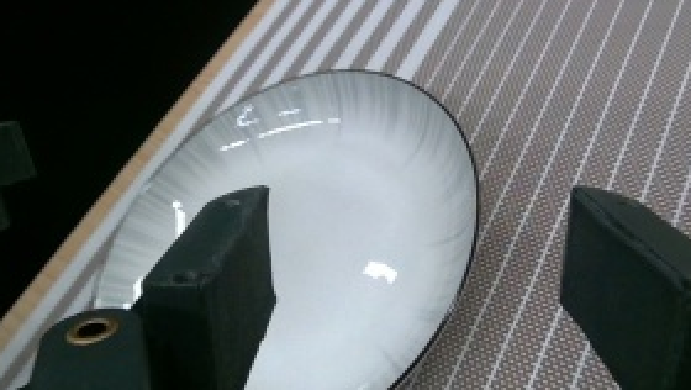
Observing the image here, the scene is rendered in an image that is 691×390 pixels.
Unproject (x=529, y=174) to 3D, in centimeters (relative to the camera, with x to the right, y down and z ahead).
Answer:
(7.7, -0.9, 21.9)

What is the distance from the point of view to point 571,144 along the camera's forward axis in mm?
218

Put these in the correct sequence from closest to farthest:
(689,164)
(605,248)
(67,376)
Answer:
(67,376), (605,248), (689,164)

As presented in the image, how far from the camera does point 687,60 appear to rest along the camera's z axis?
0.22 meters

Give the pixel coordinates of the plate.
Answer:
(346, 255)

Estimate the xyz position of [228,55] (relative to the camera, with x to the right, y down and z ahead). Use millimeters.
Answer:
(-81, -97, 376)

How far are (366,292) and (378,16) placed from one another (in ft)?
0.61

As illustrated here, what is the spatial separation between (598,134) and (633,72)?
3.5cm

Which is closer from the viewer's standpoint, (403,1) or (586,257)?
(586,257)

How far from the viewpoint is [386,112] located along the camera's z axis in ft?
0.80

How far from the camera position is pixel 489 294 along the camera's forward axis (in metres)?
0.20

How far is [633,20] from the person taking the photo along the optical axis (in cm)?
24.0

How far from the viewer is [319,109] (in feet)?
0.88

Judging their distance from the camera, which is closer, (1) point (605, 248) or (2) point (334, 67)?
(1) point (605, 248)

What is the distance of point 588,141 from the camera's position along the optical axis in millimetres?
215

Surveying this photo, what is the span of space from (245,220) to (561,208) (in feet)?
0.51

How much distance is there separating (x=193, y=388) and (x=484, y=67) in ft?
0.75

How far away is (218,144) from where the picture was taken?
28.3cm
